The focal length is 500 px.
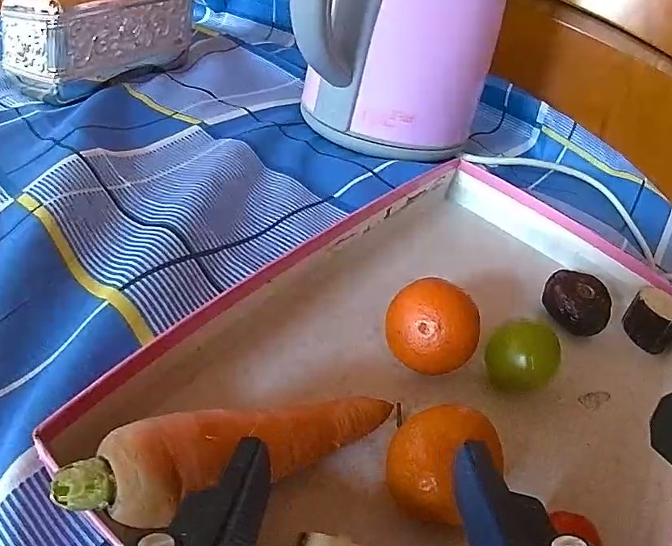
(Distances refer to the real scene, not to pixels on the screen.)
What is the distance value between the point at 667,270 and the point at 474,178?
0.204m

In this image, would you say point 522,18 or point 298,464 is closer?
point 298,464

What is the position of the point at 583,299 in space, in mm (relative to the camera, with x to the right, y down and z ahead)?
(131, 12, 241)

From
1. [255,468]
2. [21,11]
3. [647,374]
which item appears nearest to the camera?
[255,468]

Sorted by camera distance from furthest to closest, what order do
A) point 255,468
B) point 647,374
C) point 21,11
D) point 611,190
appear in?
point 611,190 → point 21,11 → point 647,374 → point 255,468

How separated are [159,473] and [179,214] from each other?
159mm

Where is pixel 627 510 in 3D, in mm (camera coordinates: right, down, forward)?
(123, 98, 165)

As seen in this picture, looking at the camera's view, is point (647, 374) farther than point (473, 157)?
No

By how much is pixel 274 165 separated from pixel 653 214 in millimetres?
358

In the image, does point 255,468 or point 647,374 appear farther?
point 647,374

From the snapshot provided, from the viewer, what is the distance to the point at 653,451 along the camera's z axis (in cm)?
19.3

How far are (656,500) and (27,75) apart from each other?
53.5 centimetres

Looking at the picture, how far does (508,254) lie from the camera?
295mm

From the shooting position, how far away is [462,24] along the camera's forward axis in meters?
0.311

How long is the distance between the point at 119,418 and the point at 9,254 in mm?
120

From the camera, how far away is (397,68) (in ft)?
1.064

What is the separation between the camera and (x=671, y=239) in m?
0.387

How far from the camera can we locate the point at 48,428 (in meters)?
0.117

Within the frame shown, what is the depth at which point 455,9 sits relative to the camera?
30.2 cm

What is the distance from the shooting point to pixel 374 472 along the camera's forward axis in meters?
0.162

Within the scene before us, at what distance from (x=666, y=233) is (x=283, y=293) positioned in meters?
0.384

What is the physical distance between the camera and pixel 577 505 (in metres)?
0.165

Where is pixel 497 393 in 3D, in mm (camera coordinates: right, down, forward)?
(70, 52, 203)
